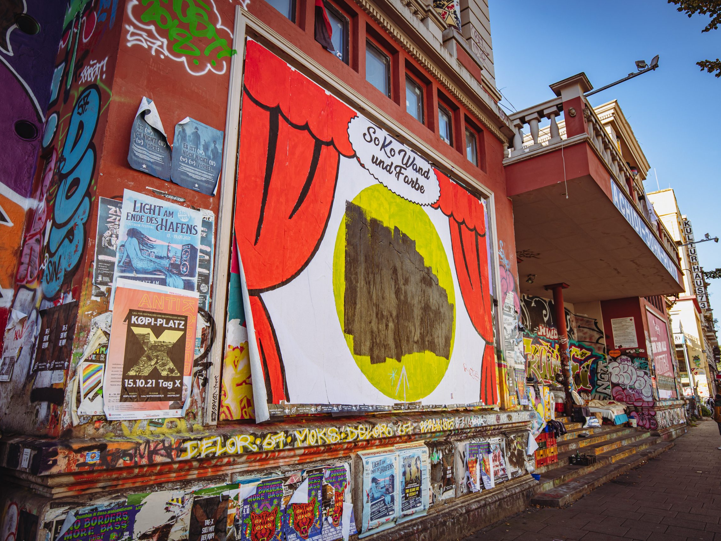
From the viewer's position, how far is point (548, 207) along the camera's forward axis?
853cm

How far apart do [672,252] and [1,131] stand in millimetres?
16747

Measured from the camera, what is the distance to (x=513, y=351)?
7.64m

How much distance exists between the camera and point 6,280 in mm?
3392

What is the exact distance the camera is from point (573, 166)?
751 centimetres

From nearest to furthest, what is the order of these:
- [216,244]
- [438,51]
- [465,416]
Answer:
[216,244] < [465,416] < [438,51]

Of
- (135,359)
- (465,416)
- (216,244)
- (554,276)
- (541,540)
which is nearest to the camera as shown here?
(135,359)

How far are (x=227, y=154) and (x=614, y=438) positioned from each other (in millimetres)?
12585

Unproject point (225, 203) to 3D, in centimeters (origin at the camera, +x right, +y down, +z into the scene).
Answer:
(-110, -55, 365)

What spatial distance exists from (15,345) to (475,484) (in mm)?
5105

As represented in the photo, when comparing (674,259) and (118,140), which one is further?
(674,259)

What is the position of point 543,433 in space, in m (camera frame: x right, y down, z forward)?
(3.25, 2.88, 7.69)

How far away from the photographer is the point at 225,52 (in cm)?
397

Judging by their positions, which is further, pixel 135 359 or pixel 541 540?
pixel 541 540

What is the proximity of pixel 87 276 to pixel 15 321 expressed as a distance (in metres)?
0.96

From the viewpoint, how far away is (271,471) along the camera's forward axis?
3.43 meters

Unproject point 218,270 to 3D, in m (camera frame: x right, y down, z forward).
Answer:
(-1.12, 0.00, 3.51)

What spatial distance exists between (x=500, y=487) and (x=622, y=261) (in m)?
7.91

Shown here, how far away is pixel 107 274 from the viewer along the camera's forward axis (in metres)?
2.94

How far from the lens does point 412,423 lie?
483 cm

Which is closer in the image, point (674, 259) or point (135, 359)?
point (135, 359)

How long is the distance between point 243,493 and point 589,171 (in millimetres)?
7104

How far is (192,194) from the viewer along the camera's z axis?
3.47 metres
